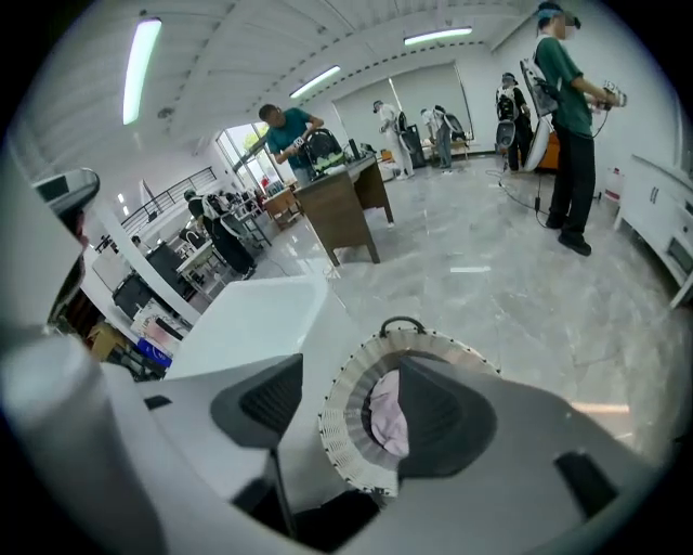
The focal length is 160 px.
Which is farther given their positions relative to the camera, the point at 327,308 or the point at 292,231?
the point at 292,231

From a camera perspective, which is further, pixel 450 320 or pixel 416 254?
pixel 416 254

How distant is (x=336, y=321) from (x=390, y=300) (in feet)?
2.183

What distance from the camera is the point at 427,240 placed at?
4.366 ft

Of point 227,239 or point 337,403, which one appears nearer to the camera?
point 337,403

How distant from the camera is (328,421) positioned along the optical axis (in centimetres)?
33.2

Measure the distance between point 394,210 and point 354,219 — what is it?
1.162 meters

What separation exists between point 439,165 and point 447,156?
48.5 centimetres

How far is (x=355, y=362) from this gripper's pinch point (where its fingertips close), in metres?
0.367

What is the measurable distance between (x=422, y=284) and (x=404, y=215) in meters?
1.158

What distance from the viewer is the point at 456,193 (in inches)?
71.11

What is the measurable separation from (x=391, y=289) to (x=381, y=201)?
108.1 centimetres

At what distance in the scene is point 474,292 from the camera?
2.674ft

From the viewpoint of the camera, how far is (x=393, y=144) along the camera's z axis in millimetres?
2664

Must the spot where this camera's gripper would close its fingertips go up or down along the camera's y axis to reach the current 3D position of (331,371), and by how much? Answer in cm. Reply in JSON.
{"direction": "down", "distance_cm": 20.3}

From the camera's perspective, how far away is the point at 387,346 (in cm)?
46.9

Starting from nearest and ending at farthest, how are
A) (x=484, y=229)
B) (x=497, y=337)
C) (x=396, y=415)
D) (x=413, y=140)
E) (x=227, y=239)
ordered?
(x=396, y=415)
(x=497, y=337)
(x=484, y=229)
(x=227, y=239)
(x=413, y=140)

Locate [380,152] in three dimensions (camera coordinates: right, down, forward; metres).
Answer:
(0.852, -3.617, 3.996)

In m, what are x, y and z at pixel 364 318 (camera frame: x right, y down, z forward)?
(0.084, 0.256, 1.007)

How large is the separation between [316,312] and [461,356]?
37.5cm

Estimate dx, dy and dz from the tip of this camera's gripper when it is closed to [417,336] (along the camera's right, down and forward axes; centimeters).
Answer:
(18.8, 10.8, 30.6)

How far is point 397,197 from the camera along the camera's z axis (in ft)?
7.757

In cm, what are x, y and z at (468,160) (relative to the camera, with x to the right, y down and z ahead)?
(277.6, -276.3, 287.2)

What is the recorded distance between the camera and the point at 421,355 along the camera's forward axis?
18.55 inches

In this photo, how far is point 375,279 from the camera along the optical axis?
1229 mm

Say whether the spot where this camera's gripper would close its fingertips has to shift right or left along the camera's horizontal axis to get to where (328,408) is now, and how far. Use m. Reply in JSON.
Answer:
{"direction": "left", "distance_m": 0.051}

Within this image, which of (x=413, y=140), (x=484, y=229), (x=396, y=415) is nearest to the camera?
(x=396, y=415)
